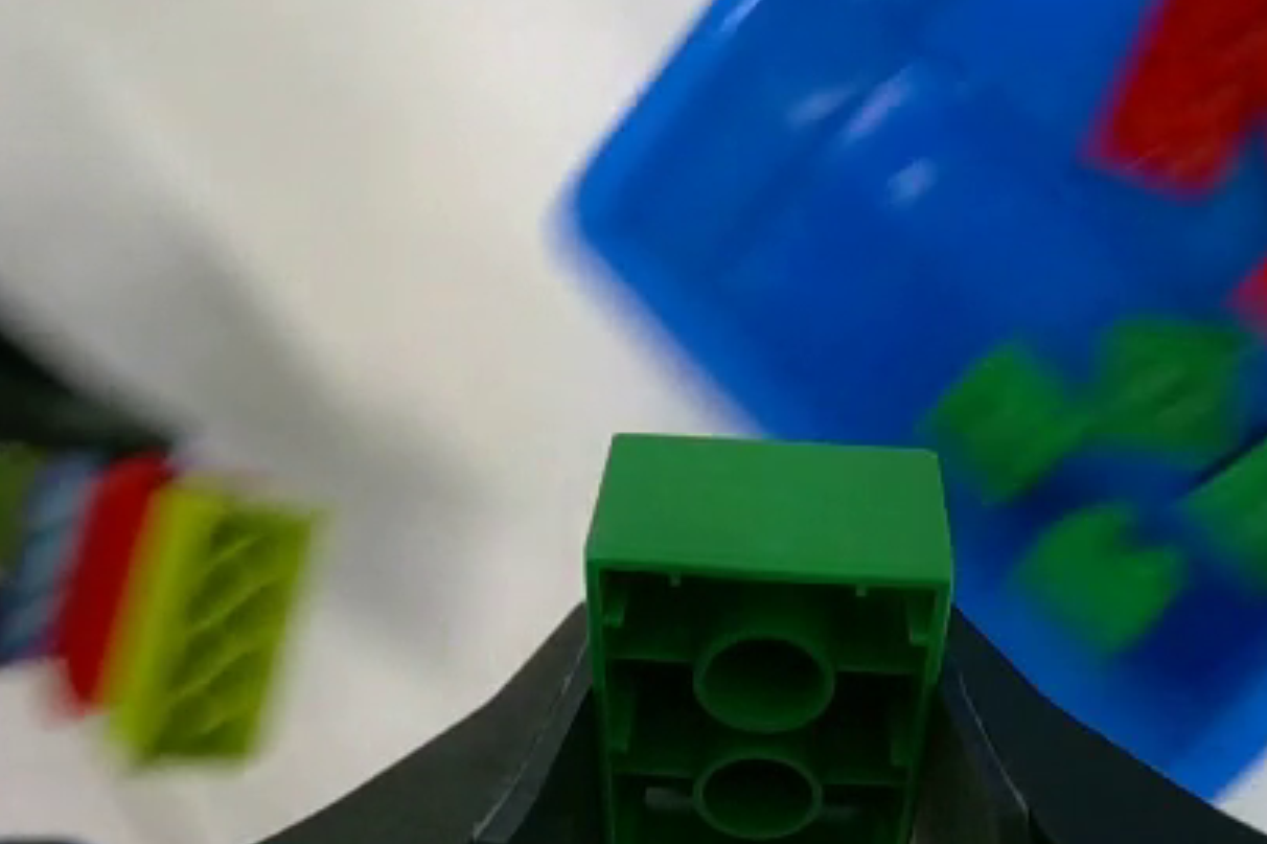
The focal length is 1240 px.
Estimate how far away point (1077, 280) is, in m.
0.33
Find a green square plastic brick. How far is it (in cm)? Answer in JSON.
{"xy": [766, 575], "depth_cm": 10.8}
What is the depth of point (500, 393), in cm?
40.0
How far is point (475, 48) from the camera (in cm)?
41.1
